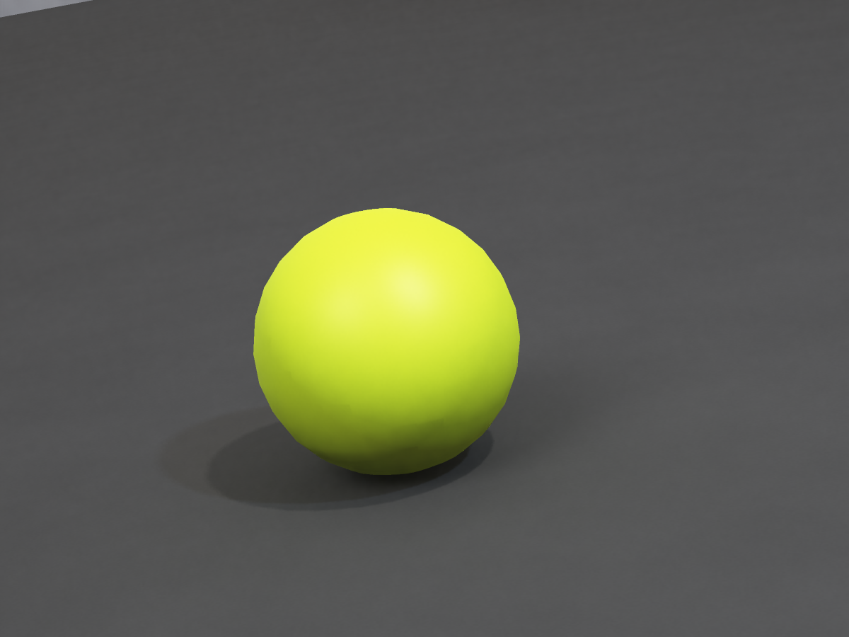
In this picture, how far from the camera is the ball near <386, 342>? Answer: 0.358 meters
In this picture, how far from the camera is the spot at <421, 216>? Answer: 0.382 meters
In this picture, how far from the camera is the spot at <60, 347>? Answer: 0.570 meters
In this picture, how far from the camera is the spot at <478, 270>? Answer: 0.374 meters
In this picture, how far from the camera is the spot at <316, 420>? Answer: 0.368 meters
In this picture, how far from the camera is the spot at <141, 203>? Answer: 0.835 meters
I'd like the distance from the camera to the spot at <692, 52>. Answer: 1.056 meters
